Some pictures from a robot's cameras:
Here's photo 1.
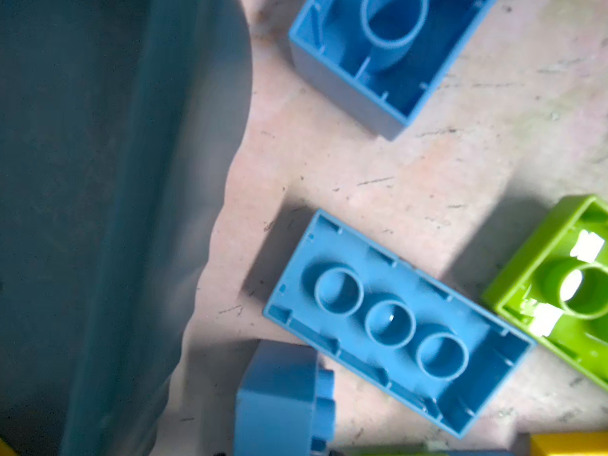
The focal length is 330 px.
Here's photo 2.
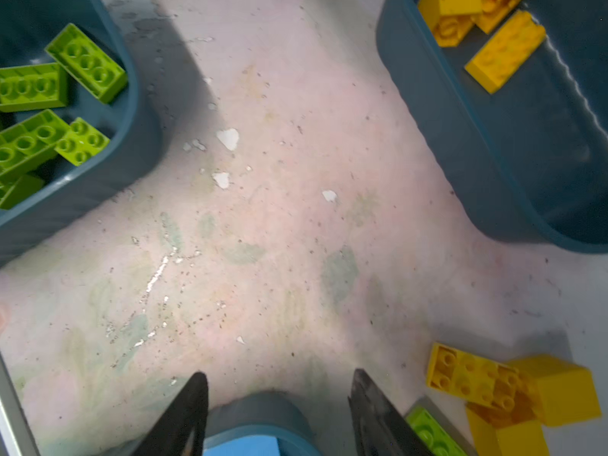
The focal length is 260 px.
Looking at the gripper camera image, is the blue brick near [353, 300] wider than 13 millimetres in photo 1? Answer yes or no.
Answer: Yes
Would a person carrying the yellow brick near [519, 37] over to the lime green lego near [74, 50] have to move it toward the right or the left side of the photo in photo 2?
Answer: Left
